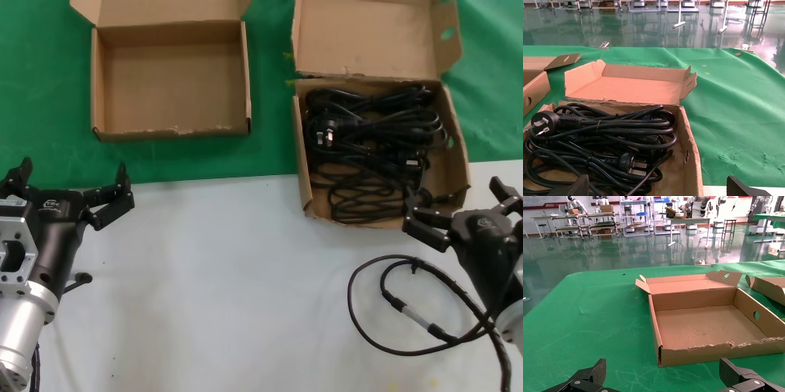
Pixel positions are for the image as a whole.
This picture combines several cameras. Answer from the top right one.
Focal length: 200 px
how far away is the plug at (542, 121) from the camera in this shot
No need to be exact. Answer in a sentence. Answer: From the lens, the plug at (542, 121) is about 26 cm away.
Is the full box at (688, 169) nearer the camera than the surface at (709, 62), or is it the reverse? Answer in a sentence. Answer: Looking at the full box at (688, 169) and the surface at (709, 62), what sits nearer the lens is the full box at (688, 169).
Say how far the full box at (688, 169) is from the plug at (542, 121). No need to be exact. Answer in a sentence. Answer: distance from the full box at (688, 169) to the plug at (542, 121) is roughly 21 cm
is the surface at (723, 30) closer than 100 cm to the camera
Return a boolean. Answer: false
